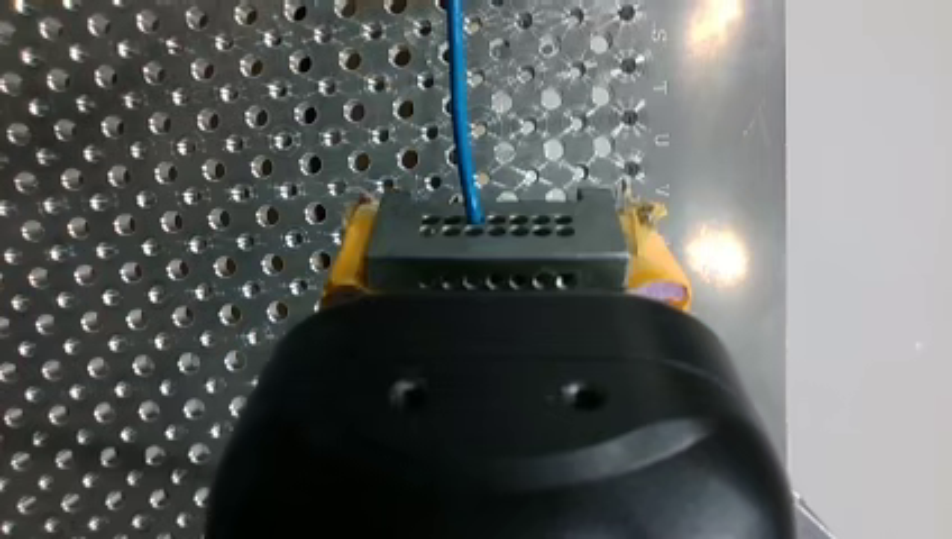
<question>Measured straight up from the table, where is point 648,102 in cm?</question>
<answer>0.0</answer>
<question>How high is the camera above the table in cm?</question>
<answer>28.1</answer>
